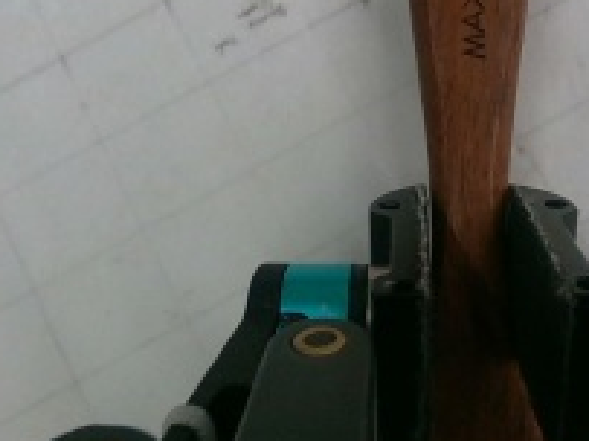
Question: I'm wondering how far the wooden spoon seen at column 471, row 56 is from the spot at pixel column 451, row 393. Answer in meters. Roughly is fine. Answer in JSON.
Answer: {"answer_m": 0.05}

Question: Relative to the camera, is the spot at pixel column 213, row 7 farther off than the wooden spoon seen at column 471, row 56? Answer in JSON.
Answer: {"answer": true}

Question: what depth is the spot at pixel column 198, row 326 at
Answer in meters. Roughly is fine. Answer in JSON.
Answer: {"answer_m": 0.12}

